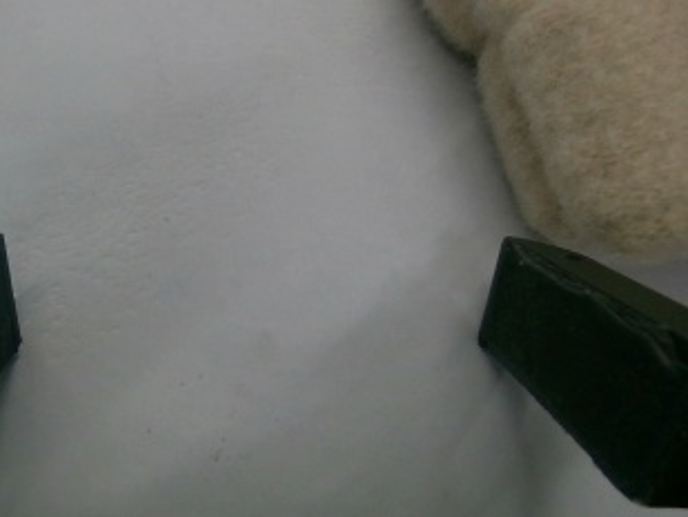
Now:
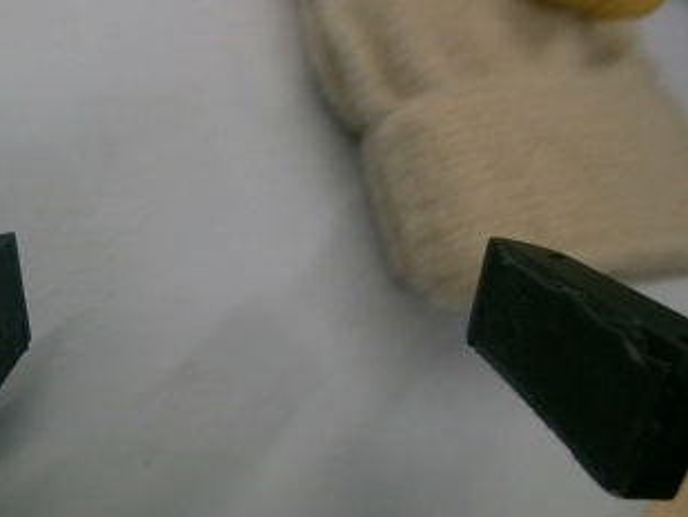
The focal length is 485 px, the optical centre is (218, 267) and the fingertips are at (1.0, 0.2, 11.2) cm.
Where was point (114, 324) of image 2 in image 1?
[173, 290]
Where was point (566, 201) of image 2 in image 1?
out of view
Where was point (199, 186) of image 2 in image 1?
[273, 128]
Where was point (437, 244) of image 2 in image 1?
[605, 176]
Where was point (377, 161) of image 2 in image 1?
[505, 76]
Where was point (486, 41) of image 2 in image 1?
out of view
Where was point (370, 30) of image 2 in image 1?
out of view
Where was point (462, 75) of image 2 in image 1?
out of view
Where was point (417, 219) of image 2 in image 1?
[571, 145]
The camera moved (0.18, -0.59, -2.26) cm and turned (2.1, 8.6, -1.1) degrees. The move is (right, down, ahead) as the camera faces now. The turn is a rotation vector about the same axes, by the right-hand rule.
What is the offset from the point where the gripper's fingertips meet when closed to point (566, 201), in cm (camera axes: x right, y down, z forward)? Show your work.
In image 1: out of view, so can't triangulate
Depth by eye ≈ 11.9 cm
Right of the camera = (x - centre x) · depth / focal length = (566 - 218) · 11.9 / 485 = 8.5 cm
Down from the camera = (y - centre y) · depth / focal length = (201 - 267) · 11.9 / 485 = -1.6 cm
Offset = (right, down, depth) - fingertips = (8.5, -1.6, 11.9) - (1.0, 0.2, 11.2) = (7.5, -1.8, 0.7) cm
Between the fingers? no
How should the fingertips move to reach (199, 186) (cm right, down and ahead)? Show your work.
In image 1: (273, 128)
Lens distortion: small
Without the rotation = (273, 128) rotated by (-2.1, -8.6, 1.1) degrees = (202, 148)
Parallax in y = 148 - 186 = -38 px
Pixels from centre = 148 - 267 = -119 px
Depth = (focal length · move down - pixels from centre · move ahead) / parallax = (485 · (-0.59) - (-119) · (-2.26)) / (-38) = (-286.15 - 268.94) / (-38) = -555.09 / (-38) = 14.6 cm
Right of the camera = (x - centre x) · depth / focal length = (199 - 218) · 14.6 / 485 = -0.6 cm
Down from the camera = (y - centre y) · depth / focal length = (186 - 267) · 14.6 / 485 = -2.4 cm
Offset = (right, down, depth) - fingertips = (-0.6, -2.4, 14.6) - (1.0, 0.2, 11.2) = (-1.6, -2.6, 3.4) cm
Between the fingers? no
